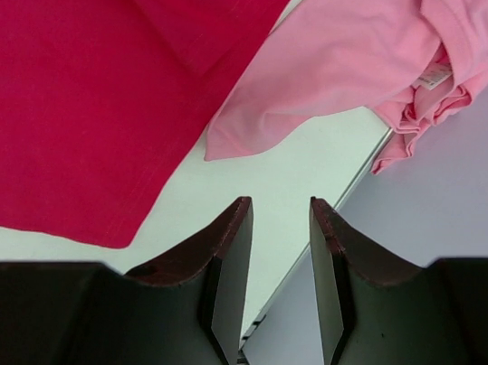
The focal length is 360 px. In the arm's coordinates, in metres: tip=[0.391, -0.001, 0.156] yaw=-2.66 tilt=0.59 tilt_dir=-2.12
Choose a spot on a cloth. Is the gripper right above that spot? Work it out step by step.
Cloth: pixel (458, 0)
Going straight down, the gripper lands at: (180, 88)
Offset right in the picture ≈ 0.217 m
Offset up in the picture ≈ 0.049 m
Picture right, in the arm's axes = (cos(yaw), sin(yaw)) = (cos(-2.66), sin(-2.66)) = (-0.886, -0.463)
Picture up, in the arm's axes = (-sin(yaw), cos(yaw)) = (0.463, -0.886)
Move = offset right · picture right + offset up · picture up = 0.217 · (-0.886, -0.463) + 0.049 · (0.463, -0.886) = (-0.170, -0.144) m
Goal = tip + move = (0.391, -0.001) + (-0.170, -0.144) = (0.221, -0.145) m
Length of the move = √((-0.170)² + (-0.144)²) = 0.223 m
Lined up (within 0.02 m)? 0.223 ≥ 0.02, so no
